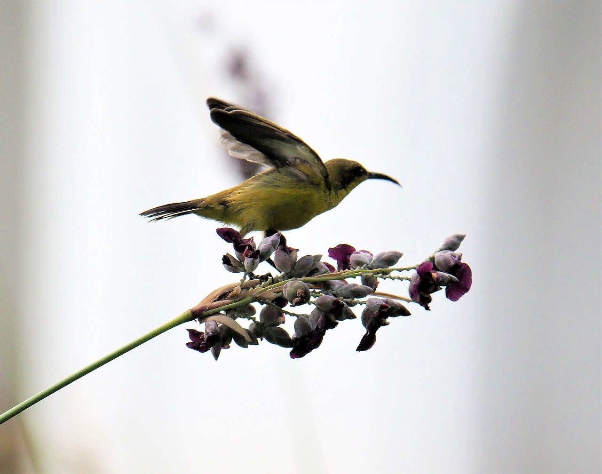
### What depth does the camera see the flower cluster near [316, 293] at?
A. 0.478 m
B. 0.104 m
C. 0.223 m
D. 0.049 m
C

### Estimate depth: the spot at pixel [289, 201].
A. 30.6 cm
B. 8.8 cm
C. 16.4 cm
A

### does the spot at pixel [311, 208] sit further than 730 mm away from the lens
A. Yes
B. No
B

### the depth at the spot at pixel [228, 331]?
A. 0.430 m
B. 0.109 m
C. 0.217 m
C

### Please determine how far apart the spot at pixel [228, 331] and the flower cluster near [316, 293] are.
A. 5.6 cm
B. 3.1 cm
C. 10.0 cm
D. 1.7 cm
B

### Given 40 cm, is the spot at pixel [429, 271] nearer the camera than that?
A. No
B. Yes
B

